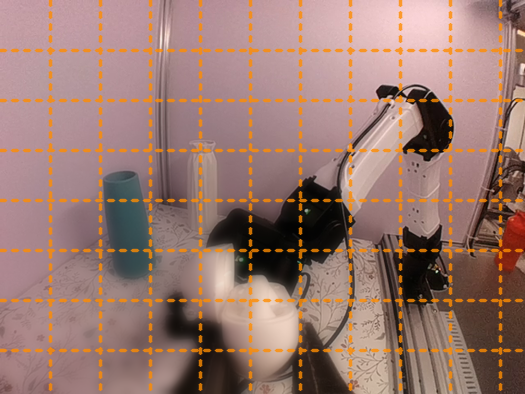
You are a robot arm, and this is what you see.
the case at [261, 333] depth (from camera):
0.070 m
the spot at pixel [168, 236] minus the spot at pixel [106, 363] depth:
0.381 m
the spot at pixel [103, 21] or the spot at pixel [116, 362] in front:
The spot at pixel [116, 362]
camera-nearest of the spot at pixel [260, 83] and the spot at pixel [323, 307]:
The spot at pixel [323, 307]
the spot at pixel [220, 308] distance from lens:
0.082 m
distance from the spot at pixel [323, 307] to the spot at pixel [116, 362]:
0.383 m
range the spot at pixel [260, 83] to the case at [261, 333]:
0.760 m
